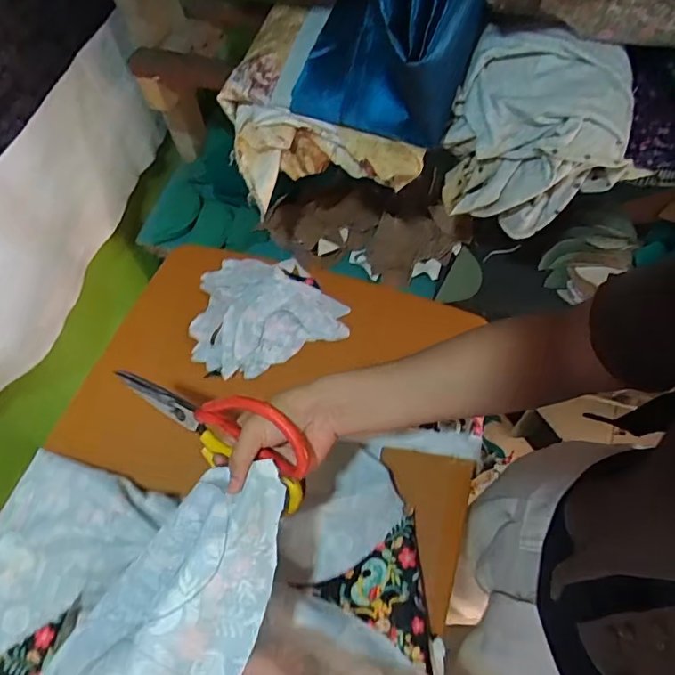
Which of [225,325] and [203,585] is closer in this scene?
[203,585]

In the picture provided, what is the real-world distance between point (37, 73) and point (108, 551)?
579 mm

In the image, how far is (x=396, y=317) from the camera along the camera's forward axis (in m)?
0.685

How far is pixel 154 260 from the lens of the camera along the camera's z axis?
3.240ft

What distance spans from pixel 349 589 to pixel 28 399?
1.999 ft

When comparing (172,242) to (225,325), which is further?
(172,242)

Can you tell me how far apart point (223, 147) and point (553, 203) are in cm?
57.1

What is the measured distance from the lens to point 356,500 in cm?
54.4

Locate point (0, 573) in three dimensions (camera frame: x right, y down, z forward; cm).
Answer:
(-35.3, 24.7, 54.8)

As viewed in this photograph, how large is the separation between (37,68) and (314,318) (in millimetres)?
463

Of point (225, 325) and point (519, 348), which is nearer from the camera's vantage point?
point (519, 348)

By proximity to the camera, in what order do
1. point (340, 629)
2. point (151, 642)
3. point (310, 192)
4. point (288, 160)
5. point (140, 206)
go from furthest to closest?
1. point (140, 206)
2. point (310, 192)
3. point (288, 160)
4. point (340, 629)
5. point (151, 642)

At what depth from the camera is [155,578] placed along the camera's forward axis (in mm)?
452

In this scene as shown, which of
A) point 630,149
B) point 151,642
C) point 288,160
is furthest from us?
point 288,160

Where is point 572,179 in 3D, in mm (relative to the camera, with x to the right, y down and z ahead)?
(256, -172, 571)

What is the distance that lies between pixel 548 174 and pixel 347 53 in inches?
10.08

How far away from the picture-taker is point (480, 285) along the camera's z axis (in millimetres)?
794

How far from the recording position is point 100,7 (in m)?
0.690

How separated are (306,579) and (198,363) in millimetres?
291

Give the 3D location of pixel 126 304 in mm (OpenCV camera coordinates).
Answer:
(-379, -60, 942)

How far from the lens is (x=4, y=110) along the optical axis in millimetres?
624

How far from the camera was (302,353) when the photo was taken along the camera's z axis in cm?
67.0

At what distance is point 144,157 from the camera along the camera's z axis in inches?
36.66
